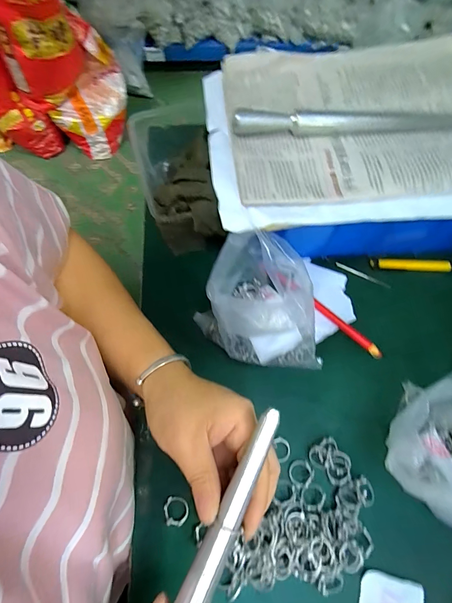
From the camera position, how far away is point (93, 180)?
1412 mm

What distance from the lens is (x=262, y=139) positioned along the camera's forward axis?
0.33 metres

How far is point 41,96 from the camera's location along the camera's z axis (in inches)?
53.11

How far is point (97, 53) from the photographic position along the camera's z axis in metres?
1.44

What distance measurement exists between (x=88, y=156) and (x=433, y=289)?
1508 mm

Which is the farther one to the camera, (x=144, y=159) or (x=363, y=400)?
(x=144, y=159)

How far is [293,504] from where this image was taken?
0.27 m

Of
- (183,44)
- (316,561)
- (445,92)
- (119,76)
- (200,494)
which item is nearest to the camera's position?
(200,494)

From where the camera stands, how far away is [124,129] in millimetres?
1399

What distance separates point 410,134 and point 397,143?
17mm

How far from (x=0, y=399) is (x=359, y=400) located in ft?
1.01

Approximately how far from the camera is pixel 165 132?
46.1 cm

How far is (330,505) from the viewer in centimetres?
27.4

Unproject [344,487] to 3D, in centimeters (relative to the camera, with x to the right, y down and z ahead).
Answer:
(11.0, 17.4, 28.2)

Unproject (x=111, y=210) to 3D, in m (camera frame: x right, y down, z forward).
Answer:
(-0.480, -0.369, 1.337)

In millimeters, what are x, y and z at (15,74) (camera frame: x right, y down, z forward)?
(-827, -878, 1284)

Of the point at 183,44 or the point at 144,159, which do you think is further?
the point at 183,44

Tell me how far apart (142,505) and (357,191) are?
0.35 m

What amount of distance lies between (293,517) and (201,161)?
0.36 meters

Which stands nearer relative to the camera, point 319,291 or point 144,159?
point 319,291

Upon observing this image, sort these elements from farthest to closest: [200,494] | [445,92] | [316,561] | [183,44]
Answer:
[183,44] > [445,92] > [316,561] > [200,494]

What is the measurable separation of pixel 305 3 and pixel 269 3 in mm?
150

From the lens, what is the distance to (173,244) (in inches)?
14.68
